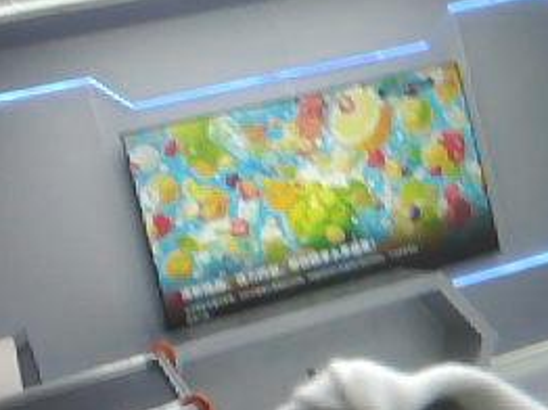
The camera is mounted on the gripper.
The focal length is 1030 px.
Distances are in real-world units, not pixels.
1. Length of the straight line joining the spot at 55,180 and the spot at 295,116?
Measured in 3D, the distance from the spot at 55,180 to the spot at 295,116 is 1.25 metres.
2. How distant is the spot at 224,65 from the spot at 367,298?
Going straight from the spot at 367,298 to the spot at 224,65 covers 1.43 metres.
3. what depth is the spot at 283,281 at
The distance between the camera and the spot at 283,281 comes out to 5.38 metres.
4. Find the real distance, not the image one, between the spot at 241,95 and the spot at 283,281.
The real-world distance between the spot at 241,95 and the spot at 283,281 is approximately 1.00 metres.
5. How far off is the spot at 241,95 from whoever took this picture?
The range from the camera to the spot at 241,95 is 5.44 metres.
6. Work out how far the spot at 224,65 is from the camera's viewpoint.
The spot at 224,65 sits 5.47 metres from the camera.
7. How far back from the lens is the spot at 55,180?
In camera coordinates, the spot at 55,180 has a depth of 5.30 metres.
